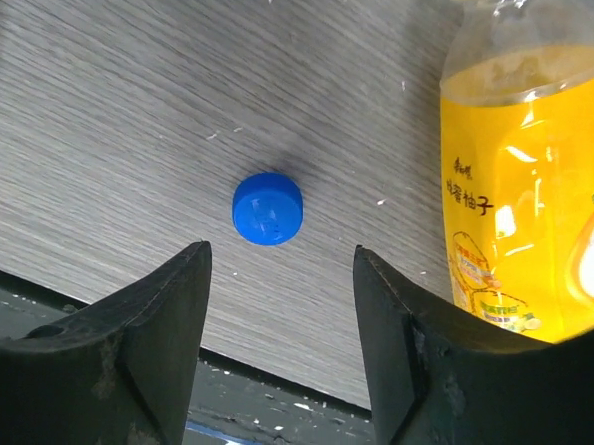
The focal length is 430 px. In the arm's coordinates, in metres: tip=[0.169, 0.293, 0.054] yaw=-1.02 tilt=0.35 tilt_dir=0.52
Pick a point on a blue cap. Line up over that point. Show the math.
Blue cap: at (266, 197)
Going straight down, the gripper lands at: (280, 211)
Offset right in the image ≈ -0.006 m
Offset up in the image ≈ 0.006 m
Image right, in the arm's axes = (cos(yaw), sin(yaw)) = (cos(-1.02), sin(-1.02)) = (0.523, -0.852)
Image up, in the arm's axes = (-sin(yaw), cos(yaw)) = (0.852, 0.523)
Move = offset right * image right + offset up * image up = -0.006 * (0.523, -0.852) + 0.006 * (0.852, 0.523) = (0.002, 0.008) m
Goal = tip + move = (0.169, 0.293) + (0.002, 0.008) = (0.171, 0.301) m
Distance to move = sqrt(0.002^2 + 0.008^2) = 0.008 m
Already lined up (within 0.02 m)? 0.008 < 0.02, so yes
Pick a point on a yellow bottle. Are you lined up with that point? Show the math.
Yellow bottle: at (546, 230)
Going straight down, the gripper lands at: (280, 211)
Offset right in the image ≈ 0.084 m
Offset up in the image ≈ 0.016 m, after correcting for the viewing angle (in raw pixels, the point is below the landing spot)
Image right, in the arm's axes = (cos(yaw), sin(yaw)) = (cos(-1.02), sin(-1.02)) = (0.523, -0.852)
Image up, in the arm's axes = (-sin(yaw), cos(yaw)) = (0.852, 0.523)
Move = offset right * image right + offset up * image up = 0.084 * (0.523, -0.852) + 0.016 * (0.852, 0.523) = (0.058, -0.063) m
Goal = tip + move = (0.169, 0.293) + (0.058, -0.063) = (0.227, 0.230) m
Distance to move = sqrt(0.058^2 + (-0.063)^2) = 0.086 m
Lined up (within 0.02 m)? 0.086 >= 0.02, so no
